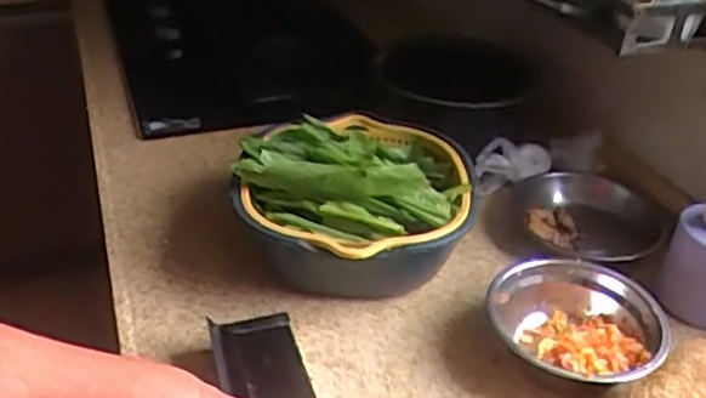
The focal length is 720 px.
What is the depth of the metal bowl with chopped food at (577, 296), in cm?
63.6
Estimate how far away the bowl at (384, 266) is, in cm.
72.8
